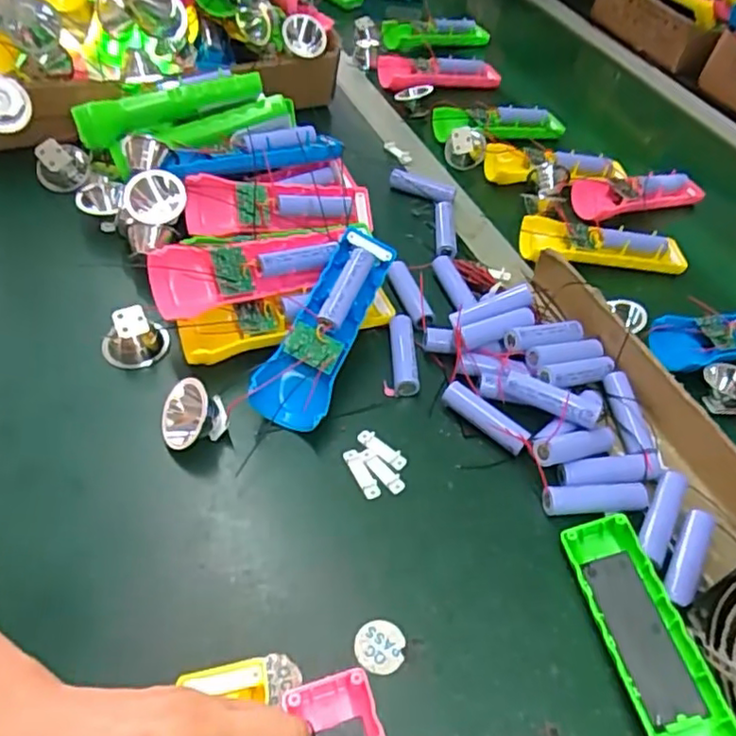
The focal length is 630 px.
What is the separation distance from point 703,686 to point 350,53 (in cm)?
79.6

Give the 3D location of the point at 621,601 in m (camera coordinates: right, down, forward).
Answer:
(0.147, 0.136, 0.361)

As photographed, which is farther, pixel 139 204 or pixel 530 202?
pixel 530 202

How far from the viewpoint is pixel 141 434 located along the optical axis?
42.5cm

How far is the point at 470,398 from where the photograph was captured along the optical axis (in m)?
0.43

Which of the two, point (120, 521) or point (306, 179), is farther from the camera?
point (306, 179)

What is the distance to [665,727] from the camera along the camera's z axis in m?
0.32

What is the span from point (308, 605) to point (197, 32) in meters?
0.58

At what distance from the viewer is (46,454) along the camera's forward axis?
1.349 feet

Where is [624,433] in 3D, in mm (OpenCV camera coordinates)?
(178, 45, 426)

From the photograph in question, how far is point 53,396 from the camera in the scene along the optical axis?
1.448 feet

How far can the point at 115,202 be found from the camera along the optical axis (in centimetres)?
54.3

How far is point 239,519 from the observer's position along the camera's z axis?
1.273ft

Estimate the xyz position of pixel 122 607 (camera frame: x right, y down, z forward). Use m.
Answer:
(-0.132, 0.130, 0.352)

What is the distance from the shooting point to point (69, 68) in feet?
1.91

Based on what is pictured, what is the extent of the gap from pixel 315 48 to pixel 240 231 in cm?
25.9

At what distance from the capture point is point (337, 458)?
41.8 centimetres

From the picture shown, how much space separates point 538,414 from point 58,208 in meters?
0.45

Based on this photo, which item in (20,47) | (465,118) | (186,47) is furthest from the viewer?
(465,118)

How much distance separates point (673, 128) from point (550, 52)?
232mm

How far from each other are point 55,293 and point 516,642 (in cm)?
42.2

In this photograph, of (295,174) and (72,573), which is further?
(295,174)

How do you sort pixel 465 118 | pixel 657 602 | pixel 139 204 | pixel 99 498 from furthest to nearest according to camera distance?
pixel 465 118 > pixel 139 204 > pixel 99 498 > pixel 657 602
